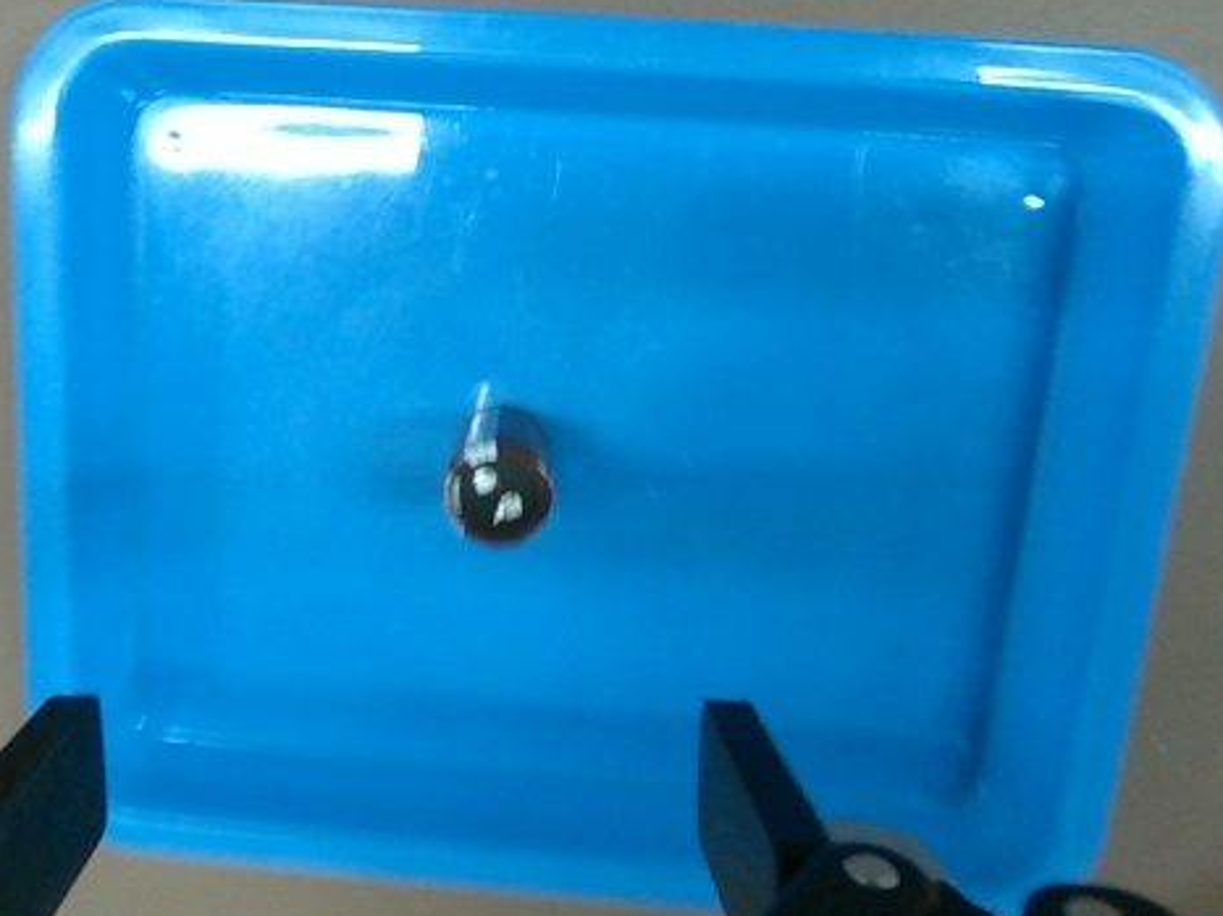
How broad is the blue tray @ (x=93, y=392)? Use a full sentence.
The width of the blue tray @ (x=93, y=392) is 33 cm.
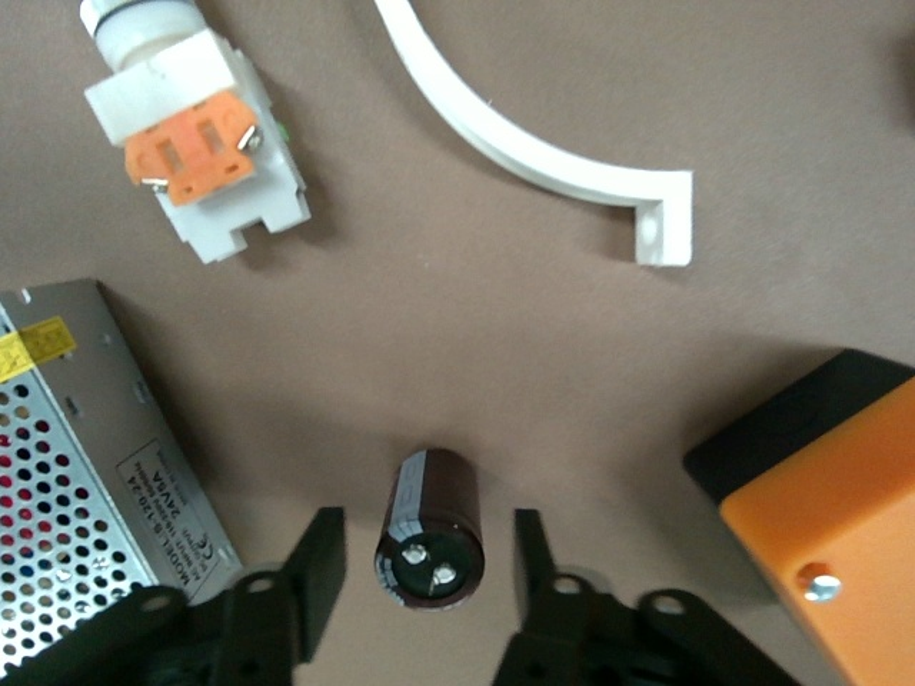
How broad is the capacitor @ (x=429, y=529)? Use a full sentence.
The width of the capacitor @ (x=429, y=529) is 3 cm.
